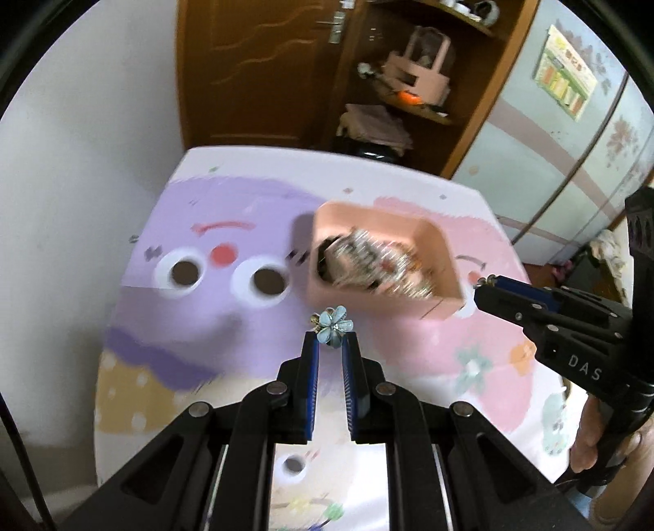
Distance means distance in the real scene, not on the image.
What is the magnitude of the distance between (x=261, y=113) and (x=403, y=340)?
4.621 feet

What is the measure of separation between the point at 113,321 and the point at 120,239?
32.55 inches

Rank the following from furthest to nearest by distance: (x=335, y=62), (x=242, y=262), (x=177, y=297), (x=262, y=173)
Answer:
(x=335, y=62) → (x=262, y=173) → (x=242, y=262) → (x=177, y=297)

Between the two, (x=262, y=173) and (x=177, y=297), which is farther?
(x=262, y=173)

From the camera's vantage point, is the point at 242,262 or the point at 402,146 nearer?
the point at 242,262

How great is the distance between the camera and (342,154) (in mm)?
1206

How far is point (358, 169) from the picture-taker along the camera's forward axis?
0.436m

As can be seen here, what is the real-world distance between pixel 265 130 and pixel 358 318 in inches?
55.00

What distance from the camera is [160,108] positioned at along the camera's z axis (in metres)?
0.820

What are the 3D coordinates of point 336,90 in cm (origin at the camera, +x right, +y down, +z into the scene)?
(5.8, -98.8, 106.1)

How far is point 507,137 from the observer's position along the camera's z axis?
67.2 centimetres

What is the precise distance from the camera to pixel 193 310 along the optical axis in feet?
0.783

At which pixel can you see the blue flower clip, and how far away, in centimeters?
(332,324), 12.7 centimeters

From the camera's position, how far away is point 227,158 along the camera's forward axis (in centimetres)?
38.7

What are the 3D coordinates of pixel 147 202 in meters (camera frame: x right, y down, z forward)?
(-0.849, -0.358, 0.948)

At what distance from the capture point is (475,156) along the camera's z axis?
771mm

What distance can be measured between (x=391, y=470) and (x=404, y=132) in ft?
4.223

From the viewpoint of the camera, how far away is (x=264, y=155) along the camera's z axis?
1.343 ft
